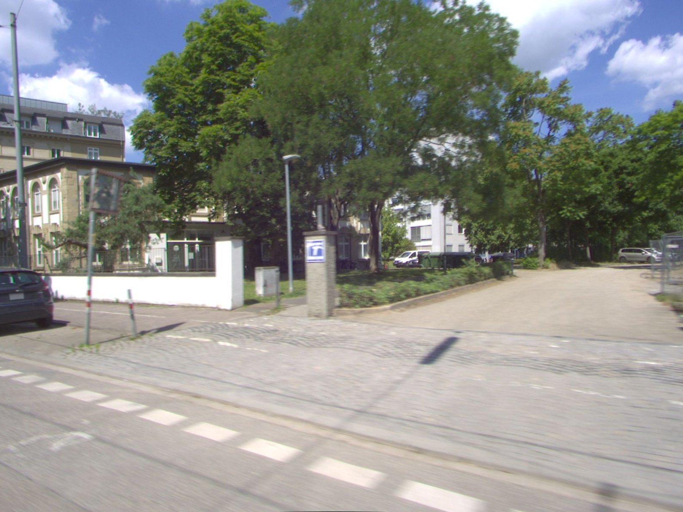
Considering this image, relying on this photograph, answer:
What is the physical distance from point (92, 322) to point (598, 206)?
1444 inches

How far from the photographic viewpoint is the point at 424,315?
10.0m

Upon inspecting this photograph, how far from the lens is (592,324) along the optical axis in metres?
8.59

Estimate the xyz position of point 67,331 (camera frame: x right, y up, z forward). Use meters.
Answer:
(-6.05, -1.61, 9.08)

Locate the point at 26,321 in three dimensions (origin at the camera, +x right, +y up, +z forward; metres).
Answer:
(-7.57, -1.50, 9.84)

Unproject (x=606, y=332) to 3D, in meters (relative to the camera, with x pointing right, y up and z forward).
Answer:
(4.74, -1.31, 7.60)

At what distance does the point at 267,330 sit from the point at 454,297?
24.5 feet

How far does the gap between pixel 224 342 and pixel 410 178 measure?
10.4 m

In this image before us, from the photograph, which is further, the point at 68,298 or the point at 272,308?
the point at 68,298

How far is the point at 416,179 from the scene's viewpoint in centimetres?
1558

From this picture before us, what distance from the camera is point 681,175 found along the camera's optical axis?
86.8 feet

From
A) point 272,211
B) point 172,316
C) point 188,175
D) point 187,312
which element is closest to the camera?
point 172,316

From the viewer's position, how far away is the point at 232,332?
27.5ft

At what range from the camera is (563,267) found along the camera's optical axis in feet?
112

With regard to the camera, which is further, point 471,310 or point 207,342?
point 471,310

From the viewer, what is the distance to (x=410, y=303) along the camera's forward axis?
11559 mm

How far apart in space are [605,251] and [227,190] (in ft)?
151

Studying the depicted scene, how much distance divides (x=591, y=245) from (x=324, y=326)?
157 feet

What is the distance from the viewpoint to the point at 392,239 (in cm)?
5539

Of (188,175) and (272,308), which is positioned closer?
(272,308)

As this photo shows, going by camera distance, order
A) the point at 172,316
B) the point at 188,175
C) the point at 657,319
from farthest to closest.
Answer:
1. the point at 188,175
2. the point at 172,316
3. the point at 657,319

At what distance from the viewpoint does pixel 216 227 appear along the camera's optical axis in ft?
98.6

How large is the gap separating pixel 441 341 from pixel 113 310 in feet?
31.6
